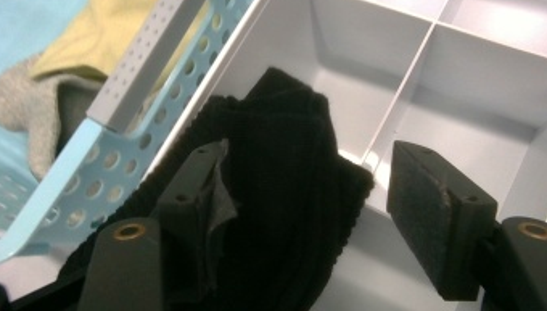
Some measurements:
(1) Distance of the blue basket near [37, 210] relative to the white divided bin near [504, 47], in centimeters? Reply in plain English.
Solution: The straight-line distance between the white divided bin near [504, 47] and the blue basket near [37, 210] is 18.2 centimeters.
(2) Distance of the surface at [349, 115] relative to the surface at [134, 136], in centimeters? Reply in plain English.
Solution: The straight-line distance between the surface at [134, 136] and the surface at [349, 115] is 11.0 centimeters.
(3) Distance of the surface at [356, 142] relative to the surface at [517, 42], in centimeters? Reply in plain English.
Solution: The straight-line distance between the surface at [517, 42] and the surface at [356, 142] is 9.7 centimeters.
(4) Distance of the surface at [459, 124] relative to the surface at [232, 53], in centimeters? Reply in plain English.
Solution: The straight-line distance between the surface at [232, 53] and the surface at [459, 124] is 12.0 centimeters.
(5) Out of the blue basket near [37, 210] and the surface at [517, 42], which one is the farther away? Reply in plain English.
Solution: Of the blue basket near [37, 210] and the surface at [517, 42], the camera is farther from the surface at [517, 42].
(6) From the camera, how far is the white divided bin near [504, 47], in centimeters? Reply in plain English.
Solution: The white divided bin near [504, 47] sits 12.8 centimeters from the camera.
